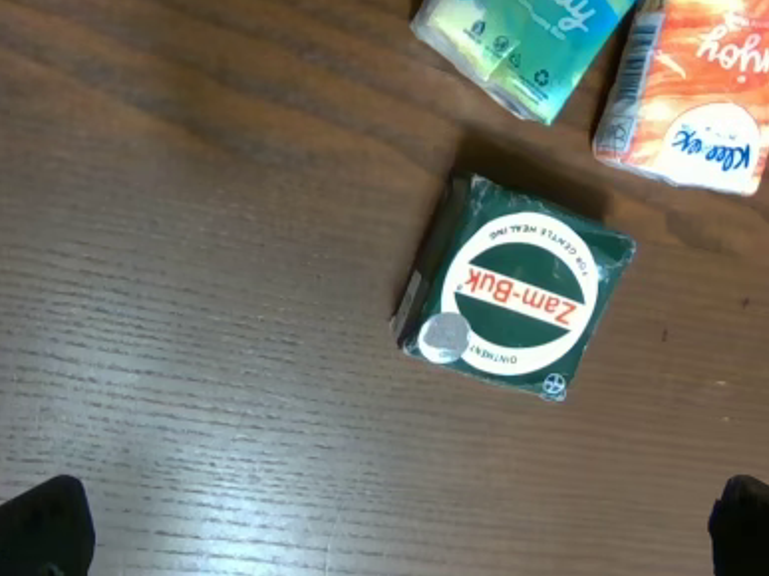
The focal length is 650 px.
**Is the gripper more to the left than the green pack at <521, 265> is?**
yes

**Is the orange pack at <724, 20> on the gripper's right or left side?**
right

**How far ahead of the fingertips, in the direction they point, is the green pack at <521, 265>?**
12 centimeters

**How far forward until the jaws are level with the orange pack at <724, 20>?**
15 centimeters

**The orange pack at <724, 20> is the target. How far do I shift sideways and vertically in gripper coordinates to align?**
10 centimeters to the right; 6 centimeters up

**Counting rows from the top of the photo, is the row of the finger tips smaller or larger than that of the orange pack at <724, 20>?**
larger

